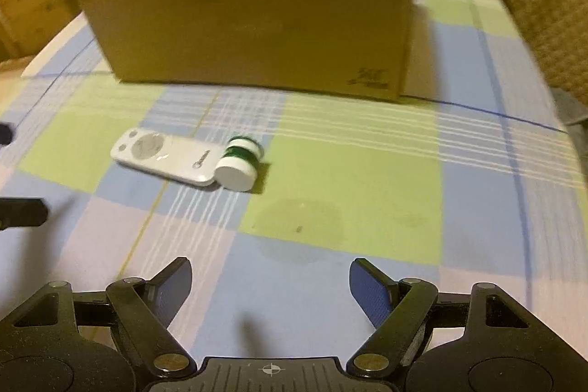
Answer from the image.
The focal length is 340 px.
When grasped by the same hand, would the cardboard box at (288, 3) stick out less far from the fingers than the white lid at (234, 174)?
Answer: no
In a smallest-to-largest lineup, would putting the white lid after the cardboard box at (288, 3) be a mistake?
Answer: yes
